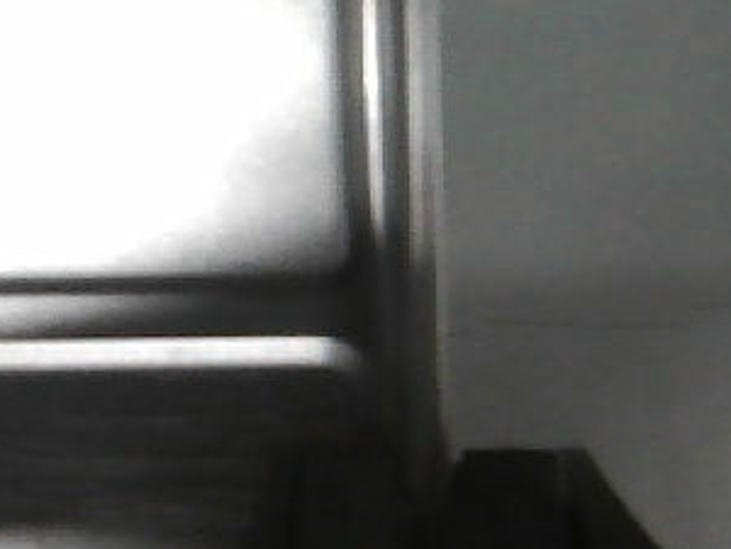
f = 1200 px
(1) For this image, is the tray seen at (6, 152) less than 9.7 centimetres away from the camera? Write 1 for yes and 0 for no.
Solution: 0
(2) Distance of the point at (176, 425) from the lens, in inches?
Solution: 5.2 inches
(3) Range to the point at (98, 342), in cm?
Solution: 13.1 centimetres
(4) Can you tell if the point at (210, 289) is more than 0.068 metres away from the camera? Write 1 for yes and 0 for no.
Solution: 1
